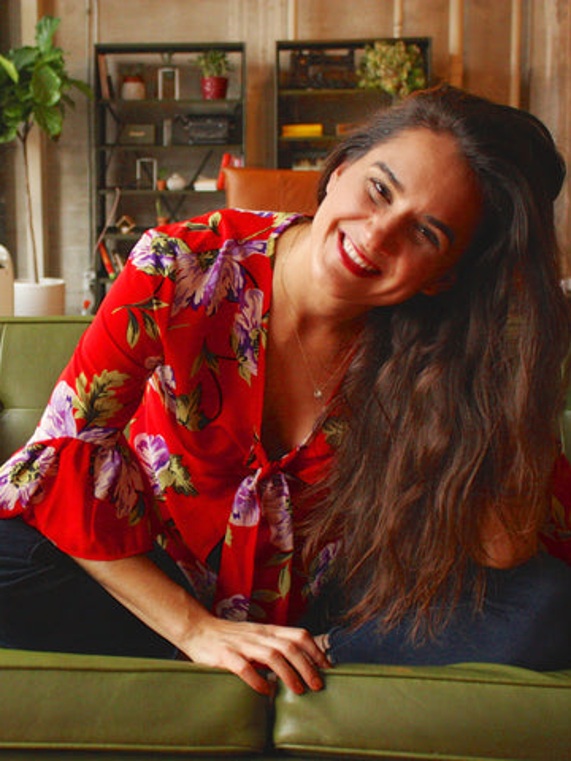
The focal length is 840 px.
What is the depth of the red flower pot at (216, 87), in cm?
632.8
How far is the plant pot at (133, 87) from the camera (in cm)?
633.2
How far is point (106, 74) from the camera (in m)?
6.359
